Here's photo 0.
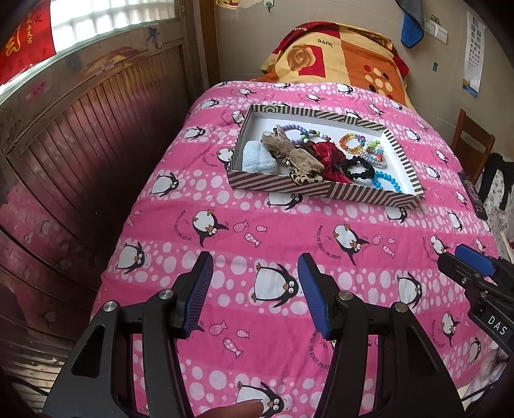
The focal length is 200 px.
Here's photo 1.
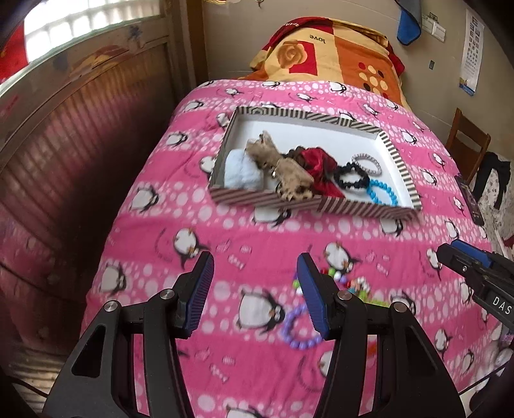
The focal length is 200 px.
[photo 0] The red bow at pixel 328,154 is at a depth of 308 mm.
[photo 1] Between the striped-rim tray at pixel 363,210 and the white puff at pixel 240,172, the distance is 176 mm.
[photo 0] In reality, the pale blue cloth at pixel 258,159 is 44 mm wide.
